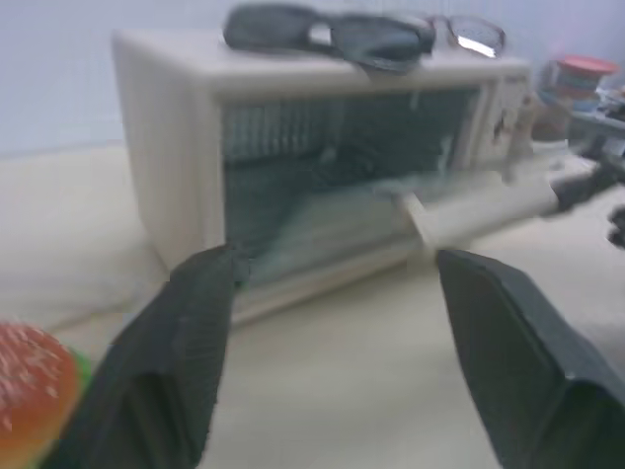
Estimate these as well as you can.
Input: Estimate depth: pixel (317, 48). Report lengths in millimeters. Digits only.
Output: 245
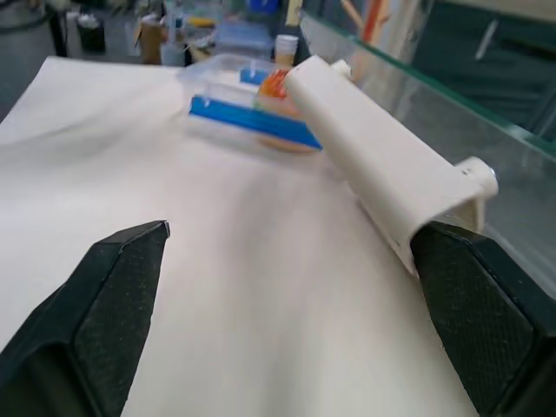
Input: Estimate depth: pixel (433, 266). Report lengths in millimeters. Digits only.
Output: 83
